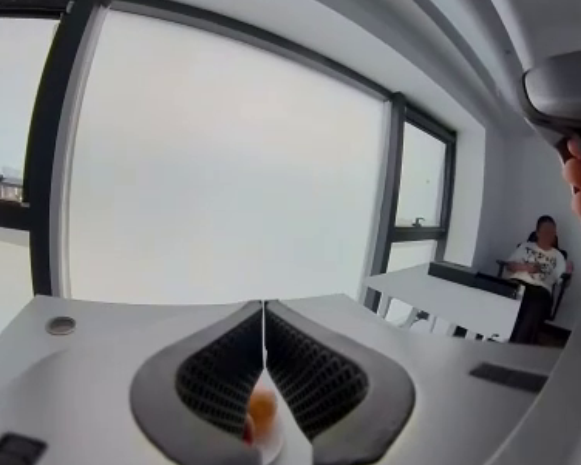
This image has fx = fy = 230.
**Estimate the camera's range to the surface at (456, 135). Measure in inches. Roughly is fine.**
~66 inches

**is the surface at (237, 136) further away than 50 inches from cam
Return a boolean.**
false

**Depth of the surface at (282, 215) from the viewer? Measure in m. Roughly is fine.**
~1.07 metres

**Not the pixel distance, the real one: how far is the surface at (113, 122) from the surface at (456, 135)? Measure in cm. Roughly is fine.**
~235 centimetres

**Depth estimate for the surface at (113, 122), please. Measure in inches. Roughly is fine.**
~24 inches

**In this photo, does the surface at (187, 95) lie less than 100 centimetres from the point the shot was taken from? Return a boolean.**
true

